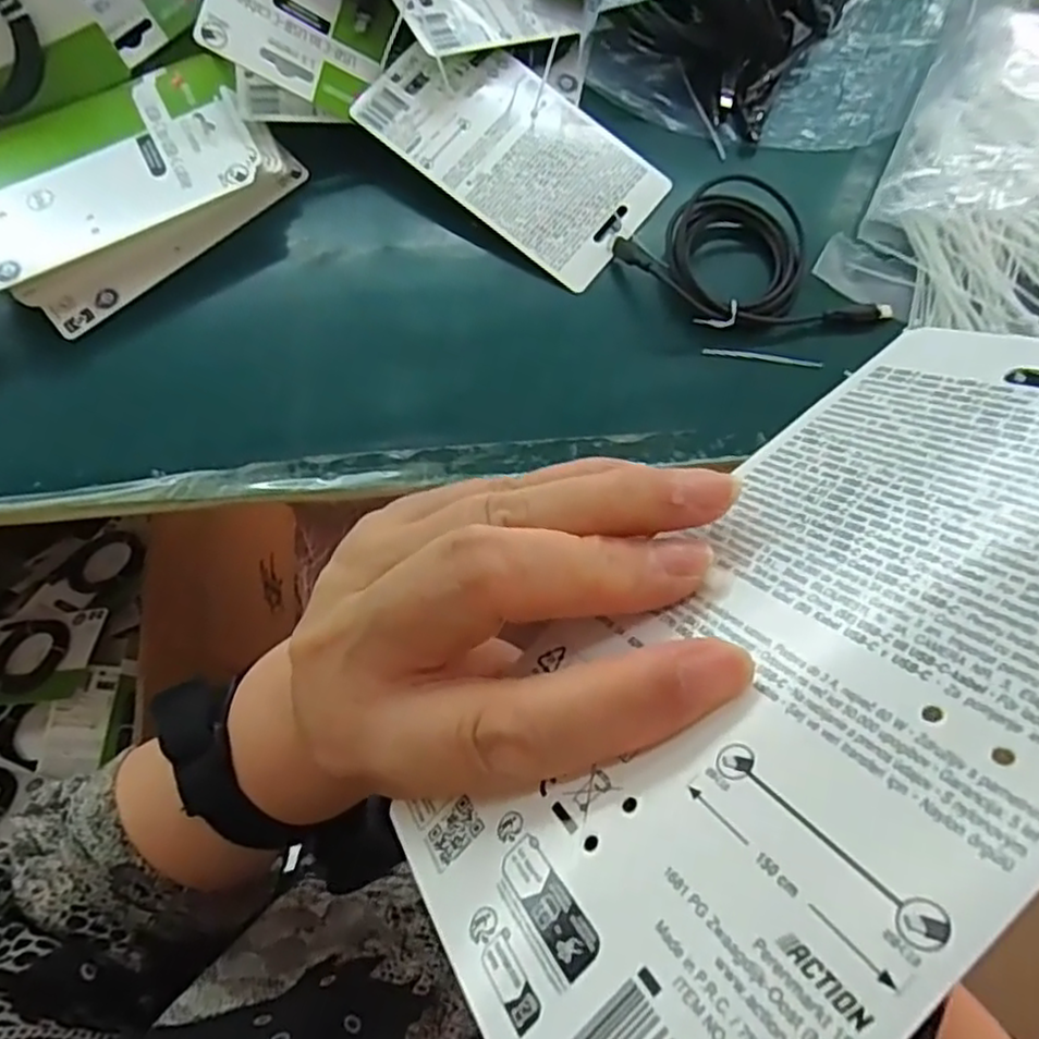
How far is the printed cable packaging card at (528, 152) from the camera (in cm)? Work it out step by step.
Endpoints: (402, 54), (631, 236)
True size ≈ 18.1 cm
Apparent size = √((631 - 402)² + (236 - 54)²) = 293 px
Focal length ≈ 750 px
Depth = focal length × true size / apparent size = 750 × 18.1 / 293 = 46.3 cm
